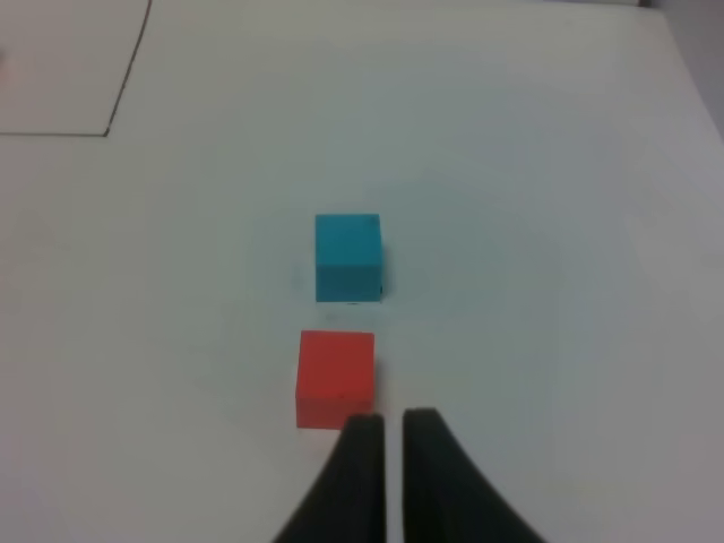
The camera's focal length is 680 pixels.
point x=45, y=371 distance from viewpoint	398 mm
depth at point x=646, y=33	664 mm
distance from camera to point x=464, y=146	547 mm
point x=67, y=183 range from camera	494 mm
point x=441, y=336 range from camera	431 mm
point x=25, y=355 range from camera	404 mm
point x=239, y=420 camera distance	387 mm
